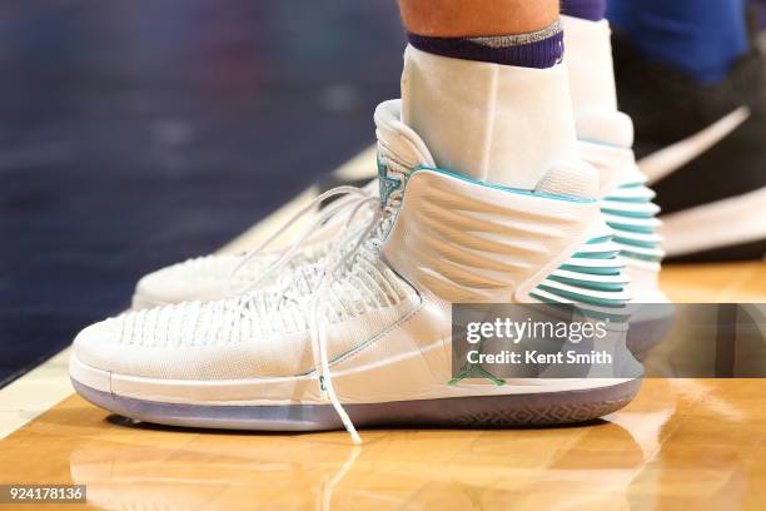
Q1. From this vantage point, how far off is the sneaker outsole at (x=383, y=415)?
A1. 130.9 centimetres

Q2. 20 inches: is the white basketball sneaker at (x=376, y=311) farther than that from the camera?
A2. yes

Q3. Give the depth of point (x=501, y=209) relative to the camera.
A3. 126.6 centimetres

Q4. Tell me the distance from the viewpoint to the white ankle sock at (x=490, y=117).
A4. 127.7 centimetres

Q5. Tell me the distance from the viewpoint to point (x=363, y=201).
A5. 139.2 centimetres

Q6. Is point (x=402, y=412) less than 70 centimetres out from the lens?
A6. no

